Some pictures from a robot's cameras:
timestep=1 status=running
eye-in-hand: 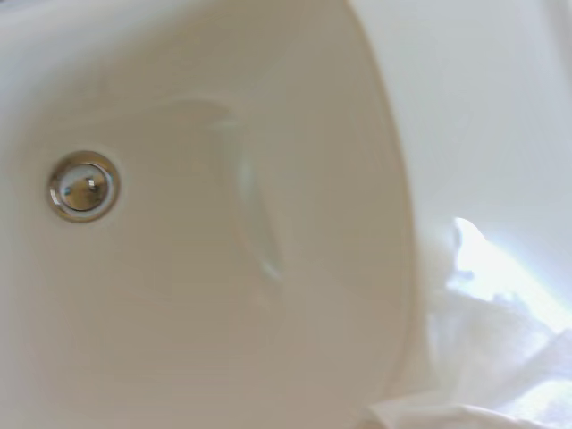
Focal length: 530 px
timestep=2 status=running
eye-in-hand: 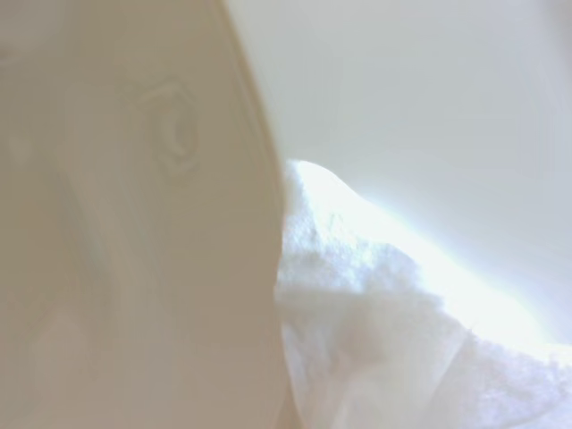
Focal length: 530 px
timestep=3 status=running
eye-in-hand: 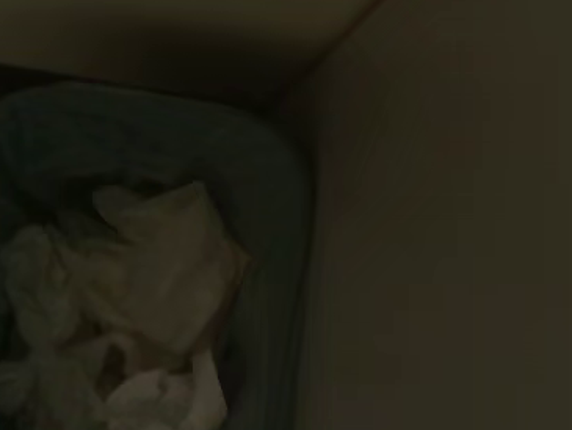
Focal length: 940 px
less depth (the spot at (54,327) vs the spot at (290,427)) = The spot at (290,427).
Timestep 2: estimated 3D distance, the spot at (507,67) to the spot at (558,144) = 43 mm.
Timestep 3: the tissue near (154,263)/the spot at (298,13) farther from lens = The tissue near (154,263).
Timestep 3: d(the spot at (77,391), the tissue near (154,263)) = 145 mm.
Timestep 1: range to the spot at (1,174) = 385 mm.
